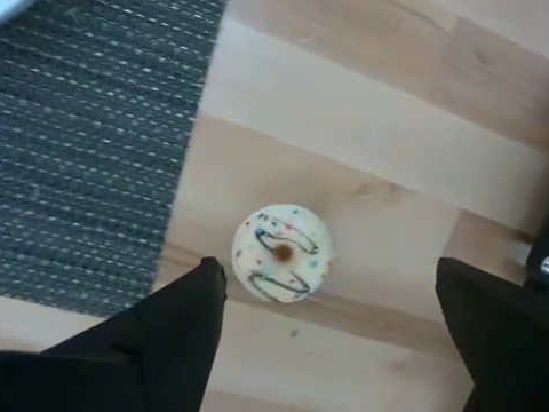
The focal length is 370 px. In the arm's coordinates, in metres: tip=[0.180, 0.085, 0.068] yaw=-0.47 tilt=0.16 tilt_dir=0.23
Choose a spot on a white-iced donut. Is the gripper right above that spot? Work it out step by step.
White-iced donut: at (281, 244)
Spot straight below the gripper: (301, 211)
Gap right in the image ≈ -0.009 m
Gap up in the image ≈ -0.015 m
Image right, in the arm's axes = (cos(yaw), sin(yaw)) = (cos(-0.47), sin(-0.47)) = (0.892, -0.453)
Image up, in the arm's axes = (-sin(yaw), cos(yaw)) = (0.453, 0.892)
Move = gap right × image right + gap up × image up = -0.009 × (0.892, -0.453) + (-0.015) × (0.453, 0.892) = (-0.015, -0.009) m
Target = tip + move = (0.180, 0.085) + (-0.015, -0.009) = (0.165, 0.076) m
Distance to move = √((-0.015)² + (-0.009)²) = 0.017 m
Lined up (within 0.02 m)? 0.017 < 0.02, so yes
